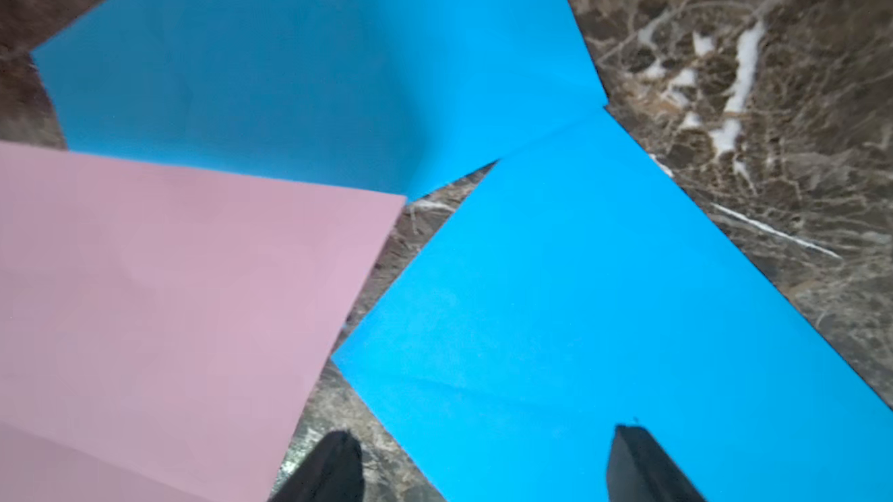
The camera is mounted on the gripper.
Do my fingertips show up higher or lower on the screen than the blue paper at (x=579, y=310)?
lower
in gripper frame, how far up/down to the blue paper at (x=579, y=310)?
37 mm down
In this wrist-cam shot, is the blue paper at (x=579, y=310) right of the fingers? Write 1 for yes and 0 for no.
1
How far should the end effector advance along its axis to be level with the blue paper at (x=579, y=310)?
87 mm
